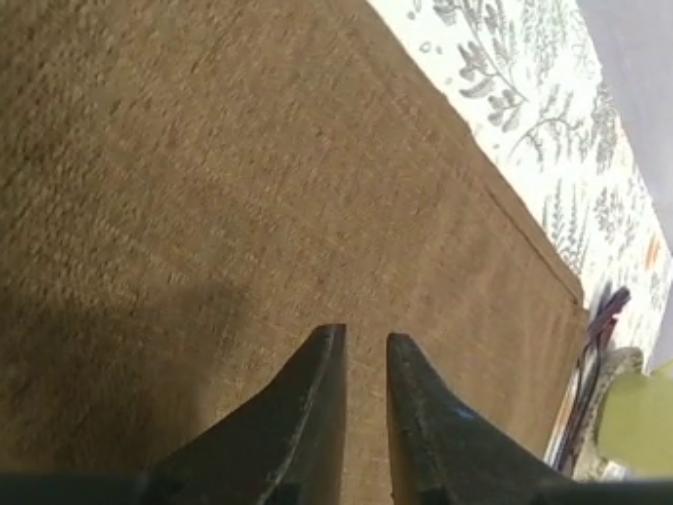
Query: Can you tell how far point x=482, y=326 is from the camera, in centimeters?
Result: 29.5 centimeters
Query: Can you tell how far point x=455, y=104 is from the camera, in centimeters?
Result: 23.0 centimeters
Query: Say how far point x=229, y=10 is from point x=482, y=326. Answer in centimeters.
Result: 19.2 centimeters
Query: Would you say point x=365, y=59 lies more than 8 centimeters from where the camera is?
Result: Yes
